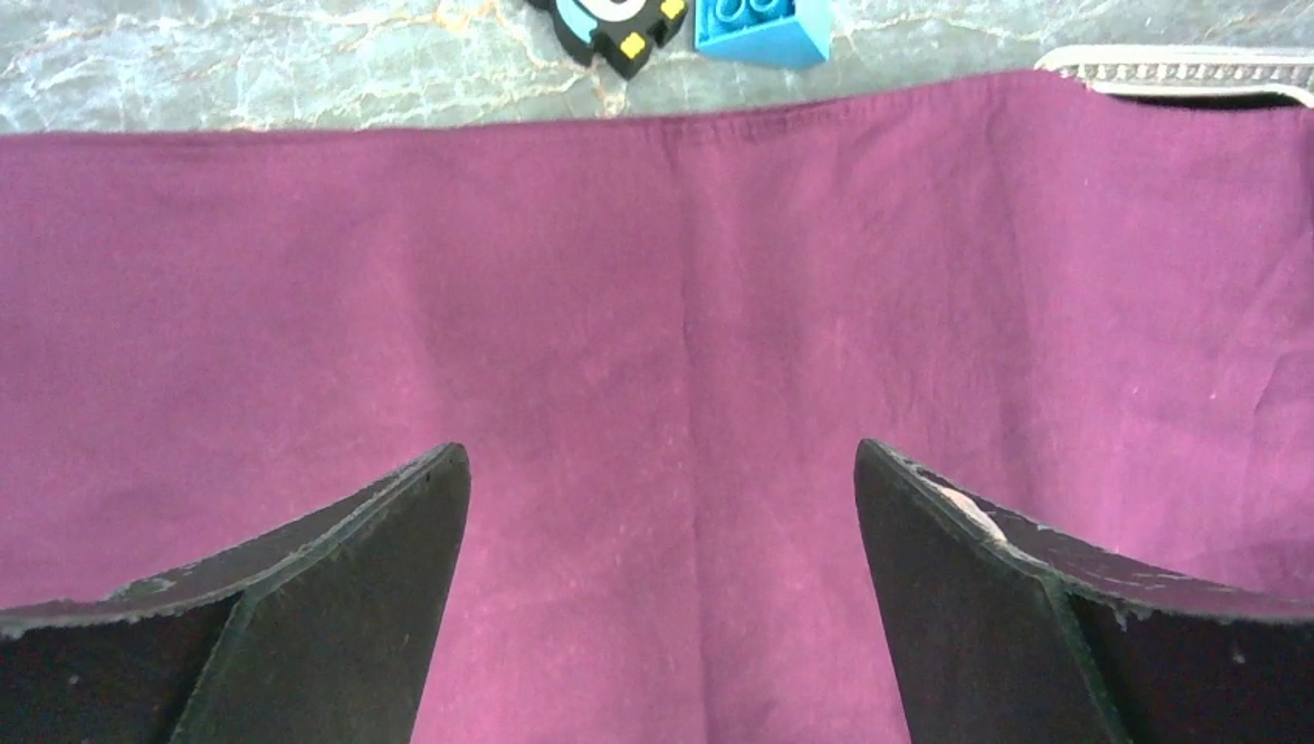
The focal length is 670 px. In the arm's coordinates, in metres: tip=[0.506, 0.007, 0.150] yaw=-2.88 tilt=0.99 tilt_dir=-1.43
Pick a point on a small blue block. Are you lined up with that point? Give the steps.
Small blue block: pixel (746, 37)
Where the gripper would land, going straight down: (603, 447)
Offset right in the picture ≈ 0.057 m
Offset up in the picture ≈ 0.171 m
Picture right, in the arm's axes = (cos(yaw), sin(yaw)) = (cos(-2.88), sin(-2.88)) = (-0.966, -0.259)
Picture up, in the arm's axes = (-sin(yaw), cos(yaw)) = (0.259, -0.966)
Move = offset right × picture right + offset up × picture up = 0.057 × (-0.966, -0.259) + 0.171 × (0.259, -0.966) = (-0.011, -0.180) m
Target = tip + move = (0.506, 0.007) + (-0.011, -0.180) = (0.495, -0.173) m
Distance to move = √((-0.011)² + (-0.180)²) = 0.180 m
Lined up (within 0.02 m)? 0.180 ≥ 0.02, so no
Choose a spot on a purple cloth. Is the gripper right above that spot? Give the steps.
Purple cloth: pixel (973, 270)
Where the gripper would land, going straight down: (603, 447)
Offset right in the picture ≈ 0.135 m
Offset up in the picture ≈ 0.066 m
Picture right, in the arm's axes = (cos(yaw), sin(yaw)) = (cos(-2.88), sin(-2.88)) = (-0.966, -0.259)
Picture up, in the arm's axes = (-sin(yaw), cos(yaw)) = (0.259, -0.966)
Move = offset right × picture right + offset up × picture up = 0.135 × (-0.966, -0.259) + 0.066 × (0.259, -0.966) = (-0.113, -0.099) m
Target = tip + move = (0.506, 0.007) + (-0.113, -0.099) = (0.393, -0.092) m
Distance to move = √((-0.113)² + (-0.099)²) = 0.150 m
Lined up (within 0.02 m)? 0.150 ≥ 0.02, so no
